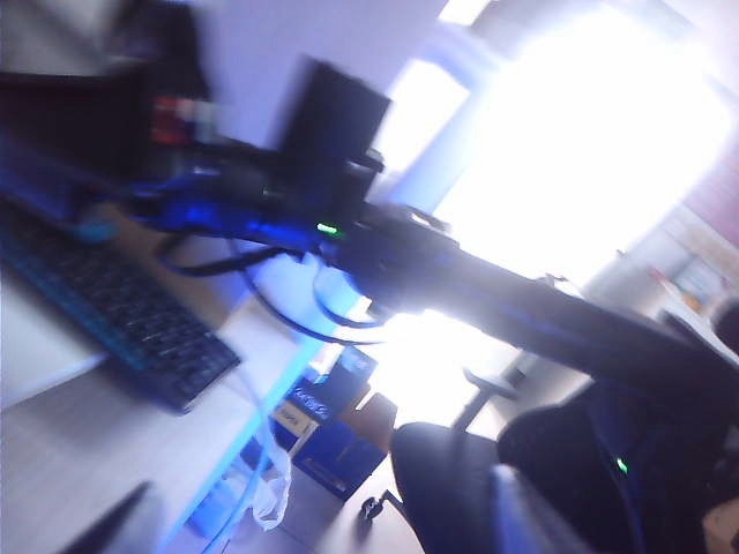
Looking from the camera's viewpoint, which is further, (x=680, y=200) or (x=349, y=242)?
(x=680, y=200)

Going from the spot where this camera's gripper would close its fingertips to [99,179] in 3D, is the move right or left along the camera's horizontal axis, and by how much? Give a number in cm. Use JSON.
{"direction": "left", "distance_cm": 11.3}

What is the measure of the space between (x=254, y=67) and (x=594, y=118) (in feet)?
7.97

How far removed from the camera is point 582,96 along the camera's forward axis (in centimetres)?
256.4

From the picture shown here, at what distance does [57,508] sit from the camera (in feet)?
1.19

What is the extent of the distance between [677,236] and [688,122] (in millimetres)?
552

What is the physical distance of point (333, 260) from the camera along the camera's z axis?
329 mm

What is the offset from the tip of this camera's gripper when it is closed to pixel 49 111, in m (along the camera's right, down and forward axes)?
(-0.130, -0.109, 0.127)

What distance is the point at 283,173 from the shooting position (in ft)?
1.01

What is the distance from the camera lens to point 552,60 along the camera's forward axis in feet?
8.34

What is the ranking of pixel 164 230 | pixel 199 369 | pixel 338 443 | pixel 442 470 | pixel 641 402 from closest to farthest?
1. pixel 164 230
2. pixel 641 402
3. pixel 199 369
4. pixel 442 470
5. pixel 338 443

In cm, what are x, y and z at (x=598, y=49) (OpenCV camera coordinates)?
(103.9, -108.8, 249.7)

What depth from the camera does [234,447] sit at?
51.9 centimetres

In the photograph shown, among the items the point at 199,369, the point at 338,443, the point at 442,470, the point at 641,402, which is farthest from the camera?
the point at 338,443

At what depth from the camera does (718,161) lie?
2.54 meters

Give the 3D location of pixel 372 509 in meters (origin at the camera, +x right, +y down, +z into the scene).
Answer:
(-0.021, 0.695, 1.580)

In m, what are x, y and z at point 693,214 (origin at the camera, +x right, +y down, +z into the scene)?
(1.565, -0.321, 2.627)

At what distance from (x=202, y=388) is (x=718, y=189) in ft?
9.33

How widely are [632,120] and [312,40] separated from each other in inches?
97.20

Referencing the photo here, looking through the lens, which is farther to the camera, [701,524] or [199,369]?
[199,369]

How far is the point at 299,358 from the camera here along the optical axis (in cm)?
70.2

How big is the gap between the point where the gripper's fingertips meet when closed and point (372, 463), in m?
1.52

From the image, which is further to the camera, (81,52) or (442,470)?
(442,470)

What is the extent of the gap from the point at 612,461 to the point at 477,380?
86.8 centimetres

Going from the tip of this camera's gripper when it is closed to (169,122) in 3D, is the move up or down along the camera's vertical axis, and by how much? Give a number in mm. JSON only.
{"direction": "up", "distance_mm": 106}

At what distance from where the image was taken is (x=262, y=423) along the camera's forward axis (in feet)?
1.89

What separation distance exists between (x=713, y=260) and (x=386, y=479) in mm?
2073
